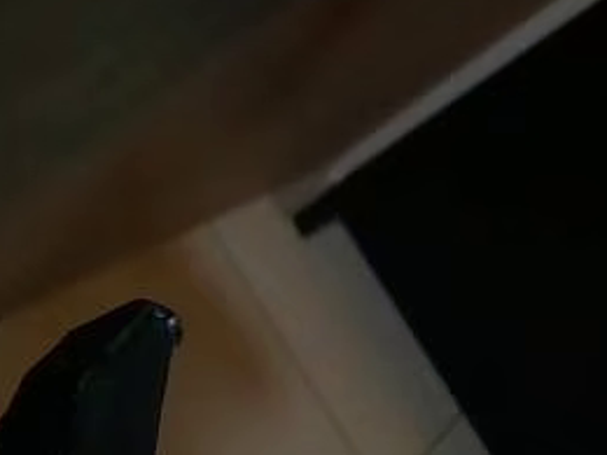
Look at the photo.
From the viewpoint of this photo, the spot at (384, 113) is 105 centimetres away.
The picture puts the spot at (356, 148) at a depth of 116 centimetres.
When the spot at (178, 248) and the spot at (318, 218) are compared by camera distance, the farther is the spot at (318, 218).
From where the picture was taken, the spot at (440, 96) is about 109 centimetres away.
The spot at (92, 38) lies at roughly 32 centimetres from the camera.
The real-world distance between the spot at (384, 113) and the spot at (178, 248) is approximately 27 centimetres.
